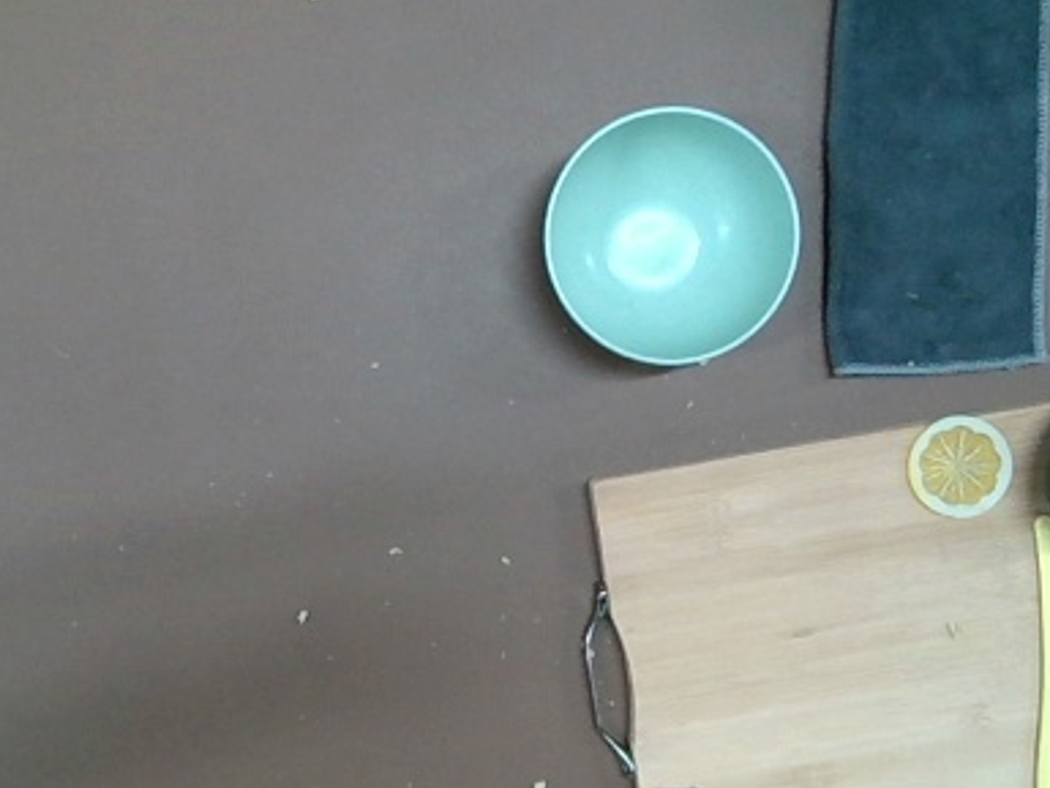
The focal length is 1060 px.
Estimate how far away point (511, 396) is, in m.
0.603
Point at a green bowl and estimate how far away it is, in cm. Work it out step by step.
Location: (669, 216)
Edge pixels: (672, 107), (672, 364)
Size in pixels = 364 - 107 = 257 px
Physical size: about 13.5 cm
Distance from the camera = focal length * physical size / size in pixels = 1060 * 13.5 / 257 = 55.7 cm
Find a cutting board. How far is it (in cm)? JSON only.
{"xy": [827, 639], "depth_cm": 60.0}
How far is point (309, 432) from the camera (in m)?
0.606
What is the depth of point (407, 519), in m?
0.609
